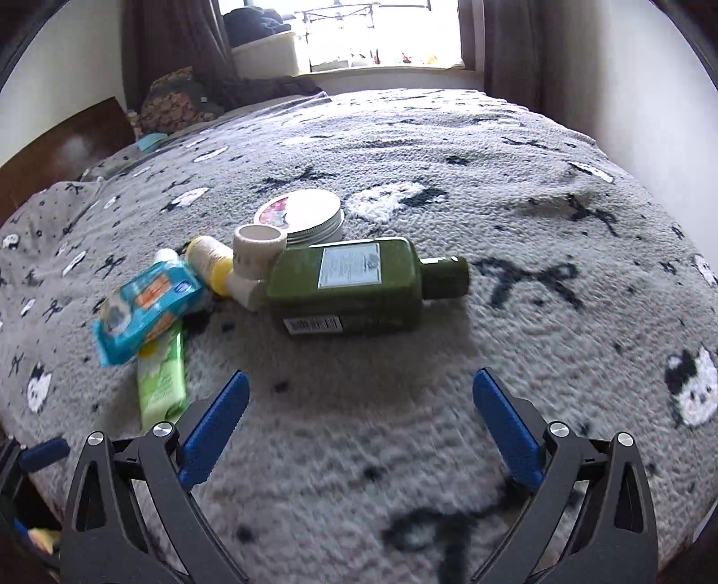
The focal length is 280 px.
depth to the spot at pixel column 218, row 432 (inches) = 3.1
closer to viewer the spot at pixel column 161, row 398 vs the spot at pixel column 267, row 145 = spot at pixel column 161, row 398
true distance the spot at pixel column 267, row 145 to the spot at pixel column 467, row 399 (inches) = 20.5
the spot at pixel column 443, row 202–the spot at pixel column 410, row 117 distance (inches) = 14.6
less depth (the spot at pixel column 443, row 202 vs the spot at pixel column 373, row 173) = spot at pixel column 443, row 202
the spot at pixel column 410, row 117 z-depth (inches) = 18.6
